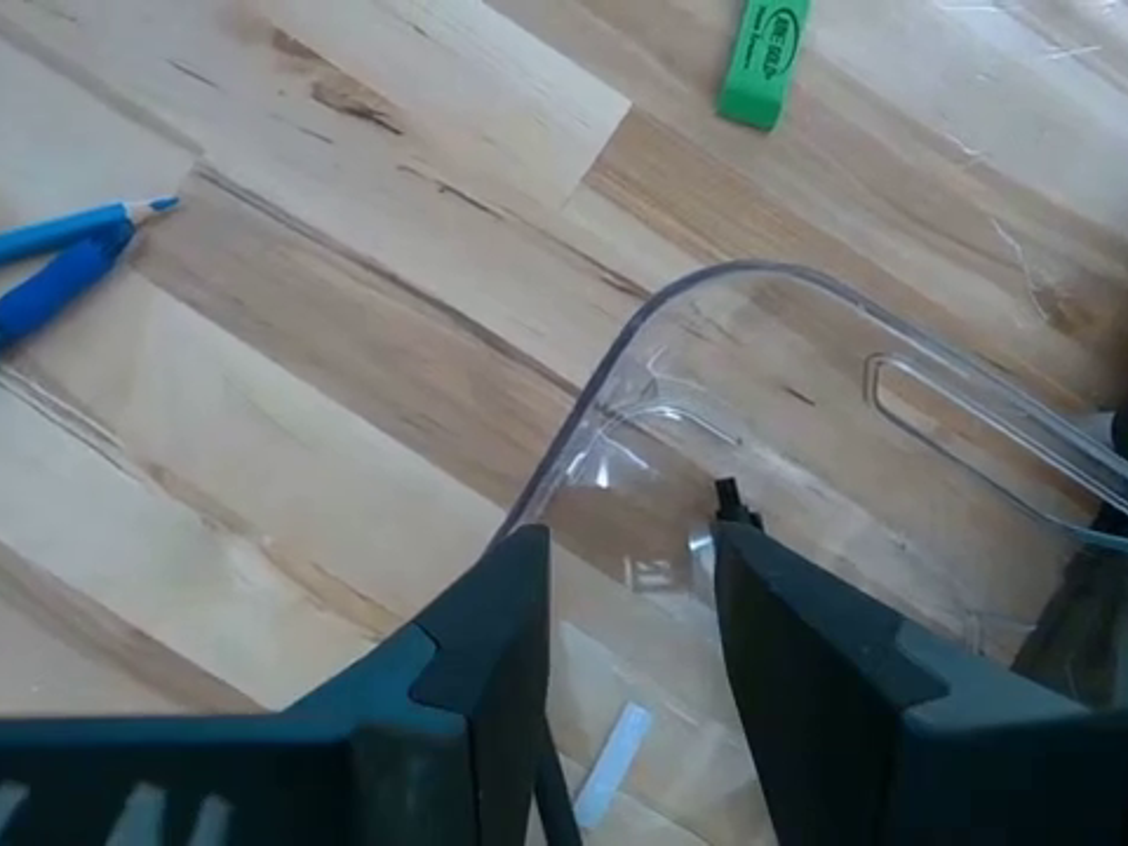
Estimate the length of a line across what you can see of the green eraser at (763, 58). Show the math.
Physical size ≈ 2.0 cm
Endpoints: (734, 50), (793, 67)
Apparent size = √((793 − 734)² + (67 − 50)²) = 61 px
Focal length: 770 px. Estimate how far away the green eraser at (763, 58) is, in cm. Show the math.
Distance from the camera = focal length × physical size / apparent size = 770 × 2.0 / 61 = 25.2 cm
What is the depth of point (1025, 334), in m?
0.255
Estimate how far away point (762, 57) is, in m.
0.244
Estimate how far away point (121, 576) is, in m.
0.225
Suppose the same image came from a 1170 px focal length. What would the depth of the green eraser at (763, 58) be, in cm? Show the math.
Distance from the camera = focal length × physical size / apparent size = 1170 × 2.0 / 61 = 38.4 cm
